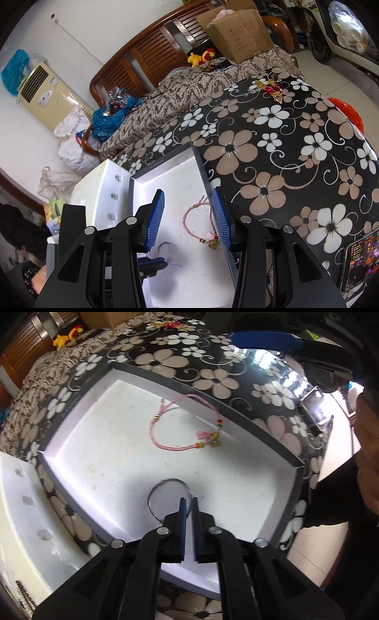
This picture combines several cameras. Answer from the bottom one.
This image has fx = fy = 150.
Q1. Has the white tray at x=78, y=411 got more than 300 mm of space between it and the camera? Answer yes or no.
A1. No.

Q2. Please tell me the depth of the spot at x=174, y=404 as seen from the camera.
A2. Around 175 mm.

Q3. Give an estimate of the distance between the spot at x=226, y=398 and the spot at x=140, y=357.
A3. Around 179 mm.

Q4. I'd like the distance from the camera to the spot at x=160, y=506.
A4. Around 146 mm.

Q5. Between the spot at x=183, y=451 and the spot at x=226, y=398, how much farther out is the latter?
A5. Around 26 mm.

Q6. Which one's further back, the spot at x=140, y=357 or the spot at x=144, y=527?
A6. The spot at x=140, y=357.

